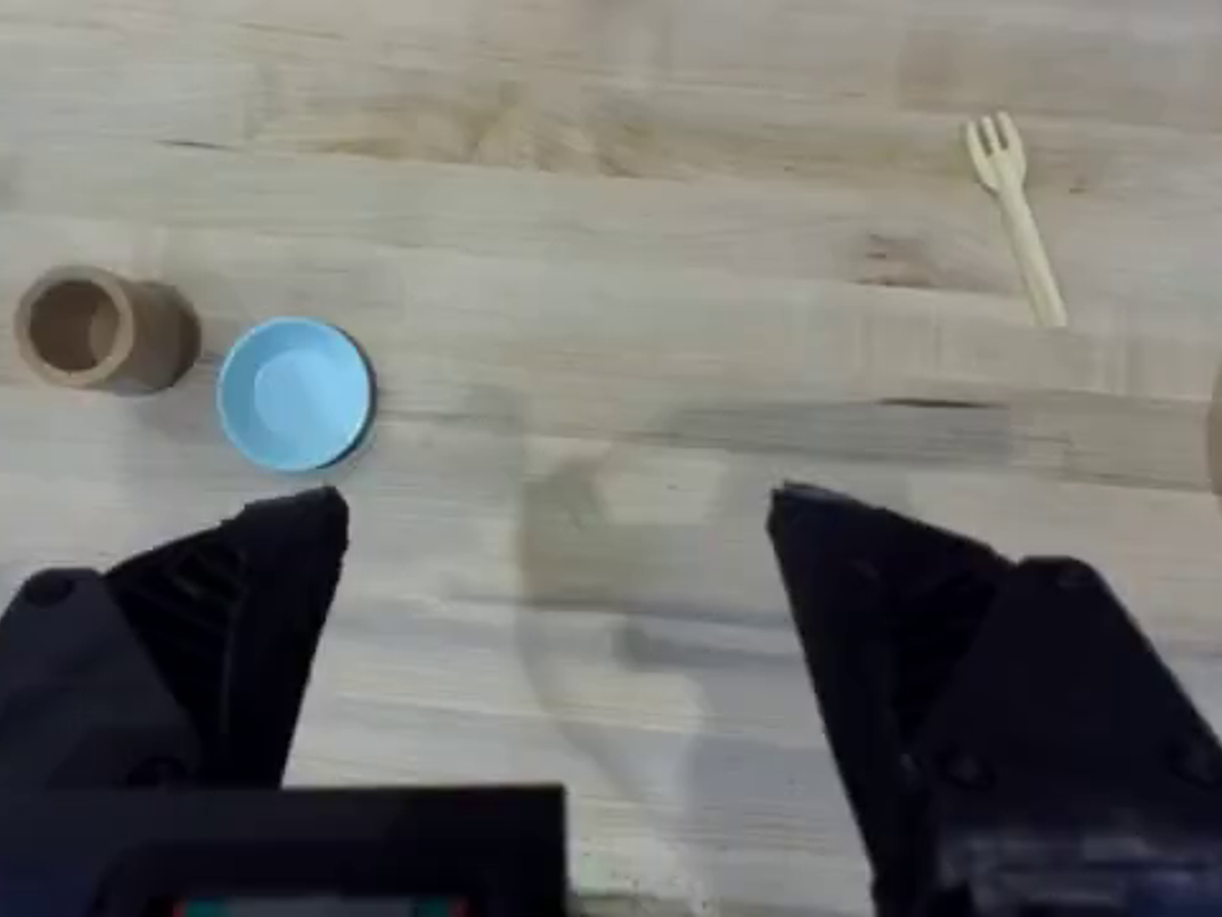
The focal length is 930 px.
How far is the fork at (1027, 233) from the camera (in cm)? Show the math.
True size: about 11.6 cm
Edge pixels: (983, 115), (1063, 327)
Size in pixels = sqrt((1063 - 983)^2 + (327 - 115)^2) = 227 px
Distance = focal length * true size / size in pixels = 930 * 11.6 / 227 = 47.5 cm
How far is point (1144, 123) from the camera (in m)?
0.474
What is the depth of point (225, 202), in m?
0.489
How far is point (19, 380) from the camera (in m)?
0.491
